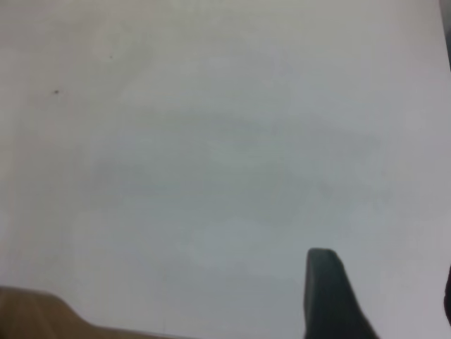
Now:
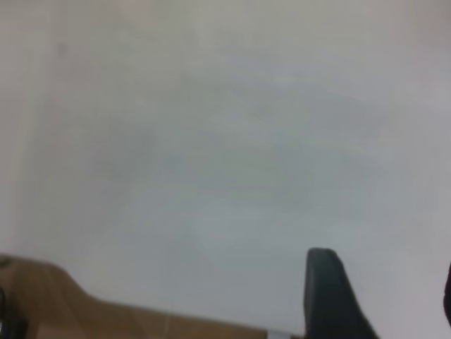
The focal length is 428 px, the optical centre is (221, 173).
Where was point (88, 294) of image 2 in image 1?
[85, 323]
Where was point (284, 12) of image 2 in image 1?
[263, 53]
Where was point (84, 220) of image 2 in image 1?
[80, 252]
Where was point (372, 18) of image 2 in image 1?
[344, 57]
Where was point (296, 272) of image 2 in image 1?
[282, 295]
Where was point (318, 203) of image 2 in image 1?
[300, 230]
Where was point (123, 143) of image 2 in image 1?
[116, 178]
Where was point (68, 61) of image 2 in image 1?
[63, 102]
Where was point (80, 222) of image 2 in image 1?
[76, 254]
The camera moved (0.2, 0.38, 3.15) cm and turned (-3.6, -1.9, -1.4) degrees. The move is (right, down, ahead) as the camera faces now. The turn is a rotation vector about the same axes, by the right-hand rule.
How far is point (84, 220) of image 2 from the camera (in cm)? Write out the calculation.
Match in image 1: (80, 252)
Lens distortion: small
Without the rotation = (80, 252) rotated by (3.6, 1.9, 1.4) degrees = (95, 221)
Parallax in x = 95 - 84 = 11 px
Pixels from centre = 95 - 221 = -126 px
Depth = (focal length * move right - pixels from centre * move ahead) / parallax = (428 * 0.2 - (-126) * 3.15) / 11 = (85.6 - (-396.9)) / 11 = 482.5 / 11 = 43.9 cm
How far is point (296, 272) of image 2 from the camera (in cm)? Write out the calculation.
Match in image 1: (282, 295)
Lens distortion: small
Without the rotation = (282, 295) rotated by (3.6, 1.9, 1.4) degrees = (293, 269)
Parallax in x = 293 - 296 = -3 px, too small to triangulate
Depth: about 41.3 cm
